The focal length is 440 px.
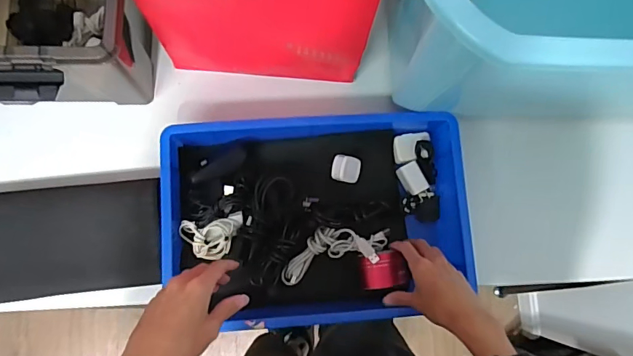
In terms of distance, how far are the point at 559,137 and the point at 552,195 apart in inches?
3.82

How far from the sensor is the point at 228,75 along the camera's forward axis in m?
0.731

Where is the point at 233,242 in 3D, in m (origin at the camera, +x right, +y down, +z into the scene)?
(-0.120, 0.094, 0.647)

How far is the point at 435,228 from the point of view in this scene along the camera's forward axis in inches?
27.91

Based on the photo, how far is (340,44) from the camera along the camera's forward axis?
624mm

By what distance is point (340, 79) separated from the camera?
0.719 m

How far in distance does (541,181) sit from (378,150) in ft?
0.946

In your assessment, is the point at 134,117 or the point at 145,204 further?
the point at 134,117

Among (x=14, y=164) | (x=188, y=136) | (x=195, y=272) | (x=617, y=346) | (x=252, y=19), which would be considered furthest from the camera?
(x=617, y=346)

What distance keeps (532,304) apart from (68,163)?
132.9cm

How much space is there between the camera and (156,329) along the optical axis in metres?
0.419

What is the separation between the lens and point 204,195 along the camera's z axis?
635 millimetres

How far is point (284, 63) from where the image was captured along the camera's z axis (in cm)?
69.7

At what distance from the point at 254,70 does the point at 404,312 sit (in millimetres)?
429

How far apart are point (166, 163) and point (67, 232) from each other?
0.182 meters

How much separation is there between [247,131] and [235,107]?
12.3cm

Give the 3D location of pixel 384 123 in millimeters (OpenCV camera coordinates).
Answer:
(108, -87, 707)

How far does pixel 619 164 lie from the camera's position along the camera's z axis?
902 millimetres

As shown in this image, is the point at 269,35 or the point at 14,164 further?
the point at 14,164

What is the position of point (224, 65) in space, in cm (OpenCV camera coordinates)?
(-14.4, -17.6, 69.5)

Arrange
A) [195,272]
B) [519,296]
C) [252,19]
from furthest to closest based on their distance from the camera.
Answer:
[519,296]
[252,19]
[195,272]

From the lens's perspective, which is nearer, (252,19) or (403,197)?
(252,19)

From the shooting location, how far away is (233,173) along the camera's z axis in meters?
0.644
